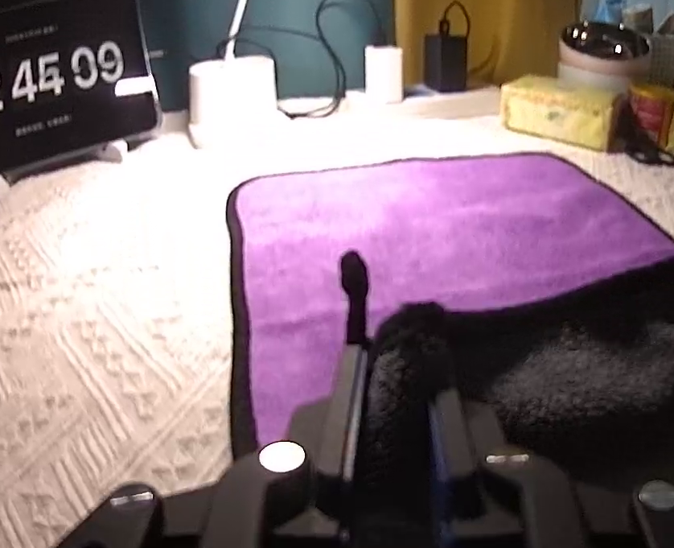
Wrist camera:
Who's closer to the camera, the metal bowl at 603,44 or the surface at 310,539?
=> surface at 310,539
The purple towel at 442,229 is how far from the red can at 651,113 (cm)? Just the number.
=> 33.8
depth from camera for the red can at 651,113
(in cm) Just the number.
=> 44.1
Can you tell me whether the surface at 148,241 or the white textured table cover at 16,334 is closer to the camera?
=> white textured table cover at 16,334
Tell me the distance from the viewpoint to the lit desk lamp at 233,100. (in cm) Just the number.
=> 48.3
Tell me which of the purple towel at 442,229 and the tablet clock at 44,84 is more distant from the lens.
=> tablet clock
